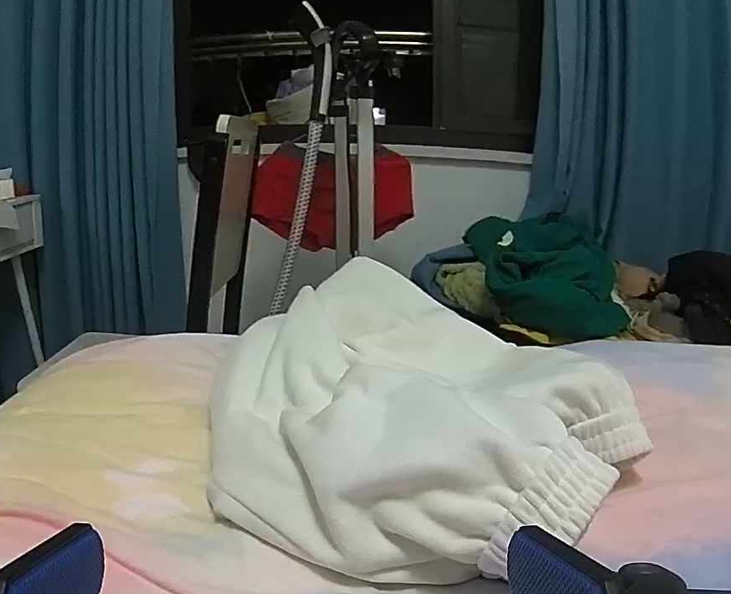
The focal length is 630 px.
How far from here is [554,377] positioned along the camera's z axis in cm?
49.9

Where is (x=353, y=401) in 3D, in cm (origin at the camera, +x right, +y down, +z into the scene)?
(-0.8, 7.5, 44.8)

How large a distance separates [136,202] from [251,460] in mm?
1710

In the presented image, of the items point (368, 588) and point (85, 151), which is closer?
point (368, 588)

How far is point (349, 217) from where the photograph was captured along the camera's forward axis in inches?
62.36

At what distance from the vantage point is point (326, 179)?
5.151ft

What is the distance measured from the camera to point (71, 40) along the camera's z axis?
6.113 feet

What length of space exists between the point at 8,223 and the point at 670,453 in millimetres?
1799

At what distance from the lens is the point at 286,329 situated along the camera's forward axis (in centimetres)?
59.7

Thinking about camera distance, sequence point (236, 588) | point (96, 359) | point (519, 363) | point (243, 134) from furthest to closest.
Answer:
point (243, 134) → point (96, 359) → point (519, 363) → point (236, 588)

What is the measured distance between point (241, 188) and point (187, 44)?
102.4cm

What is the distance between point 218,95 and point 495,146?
1.078m

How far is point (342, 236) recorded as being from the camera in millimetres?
1601

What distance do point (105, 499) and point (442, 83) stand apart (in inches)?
73.80

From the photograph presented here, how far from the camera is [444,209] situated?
2004mm

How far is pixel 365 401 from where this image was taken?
44.9 centimetres

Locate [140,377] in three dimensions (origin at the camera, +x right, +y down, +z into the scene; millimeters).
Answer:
(-255, 88, 684)

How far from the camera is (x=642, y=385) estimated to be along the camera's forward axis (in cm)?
71.9

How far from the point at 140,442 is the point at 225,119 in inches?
31.51

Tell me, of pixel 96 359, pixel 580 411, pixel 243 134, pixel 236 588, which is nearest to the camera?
pixel 236 588

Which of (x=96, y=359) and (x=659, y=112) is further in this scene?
(x=659, y=112)

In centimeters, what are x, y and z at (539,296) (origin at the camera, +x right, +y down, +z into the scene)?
(41.5, -0.7, 147.0)

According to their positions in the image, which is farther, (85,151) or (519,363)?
(85,151)
